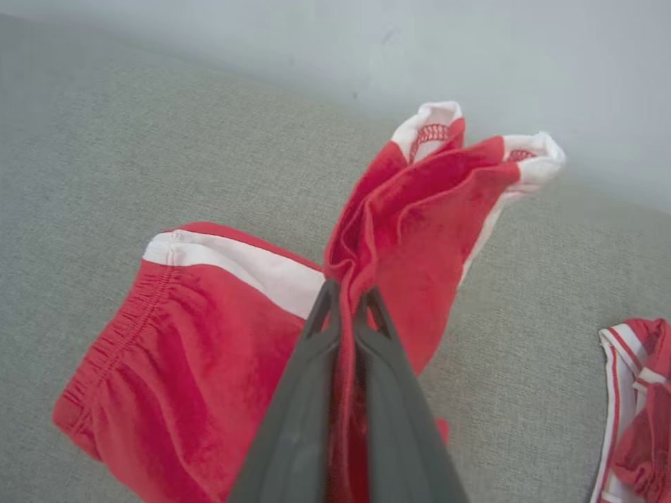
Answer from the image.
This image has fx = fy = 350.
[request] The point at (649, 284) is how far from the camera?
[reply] about 26.7 cm
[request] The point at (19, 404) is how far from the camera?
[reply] about 20.7 cm
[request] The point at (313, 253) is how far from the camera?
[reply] about 25.1 cm
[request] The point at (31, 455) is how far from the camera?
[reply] about 19.7 cm
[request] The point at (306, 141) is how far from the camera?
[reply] about 31.6 cm
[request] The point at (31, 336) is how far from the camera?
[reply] about 22.3 cm
